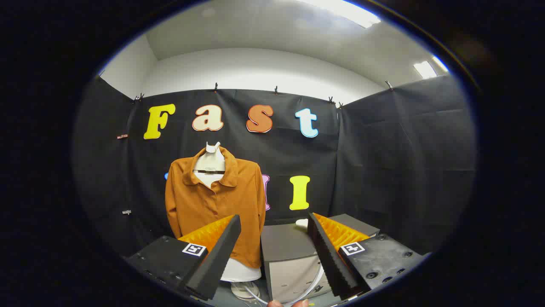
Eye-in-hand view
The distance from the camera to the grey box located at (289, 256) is 37.8 centimetres.
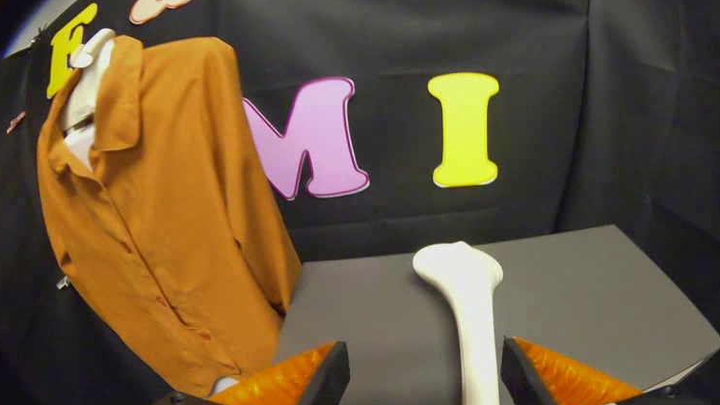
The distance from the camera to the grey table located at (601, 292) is 30.1 centimetres.
